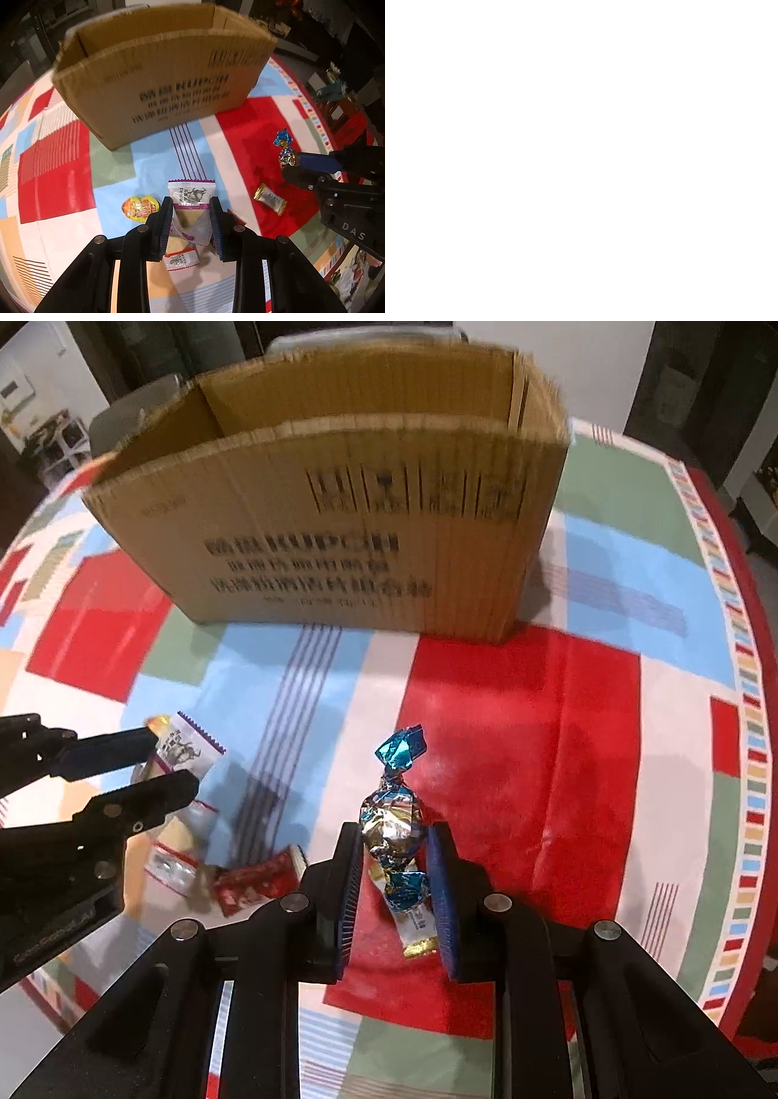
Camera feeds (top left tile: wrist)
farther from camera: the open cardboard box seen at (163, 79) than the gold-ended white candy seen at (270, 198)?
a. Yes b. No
b
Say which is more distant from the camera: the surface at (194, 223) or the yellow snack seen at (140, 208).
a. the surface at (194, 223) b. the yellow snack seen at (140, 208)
b
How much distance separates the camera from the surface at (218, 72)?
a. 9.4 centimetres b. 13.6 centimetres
b
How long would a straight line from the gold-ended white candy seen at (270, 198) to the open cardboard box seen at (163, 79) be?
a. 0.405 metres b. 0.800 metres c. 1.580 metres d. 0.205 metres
d
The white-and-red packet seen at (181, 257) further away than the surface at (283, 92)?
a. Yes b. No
b
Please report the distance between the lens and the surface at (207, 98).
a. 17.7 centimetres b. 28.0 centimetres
a
